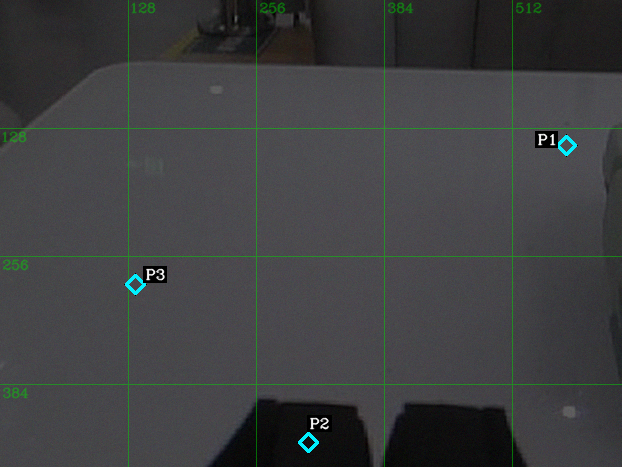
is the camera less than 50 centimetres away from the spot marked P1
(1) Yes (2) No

2

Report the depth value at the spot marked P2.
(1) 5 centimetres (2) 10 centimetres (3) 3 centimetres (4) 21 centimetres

2

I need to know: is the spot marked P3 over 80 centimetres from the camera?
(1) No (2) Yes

1

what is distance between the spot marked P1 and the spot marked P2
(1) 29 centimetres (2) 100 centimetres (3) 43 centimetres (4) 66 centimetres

4

